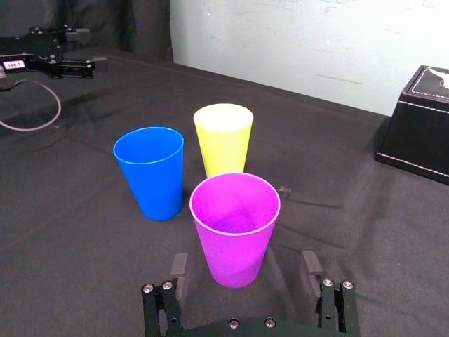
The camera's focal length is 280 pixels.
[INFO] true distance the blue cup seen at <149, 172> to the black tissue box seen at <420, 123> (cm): 30.5
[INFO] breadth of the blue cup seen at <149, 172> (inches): 2.1
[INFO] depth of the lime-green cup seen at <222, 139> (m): 0.276
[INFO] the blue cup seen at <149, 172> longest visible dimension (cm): 9.4
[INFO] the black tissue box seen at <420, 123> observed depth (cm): 31.5
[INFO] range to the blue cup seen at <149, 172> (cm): 23.7
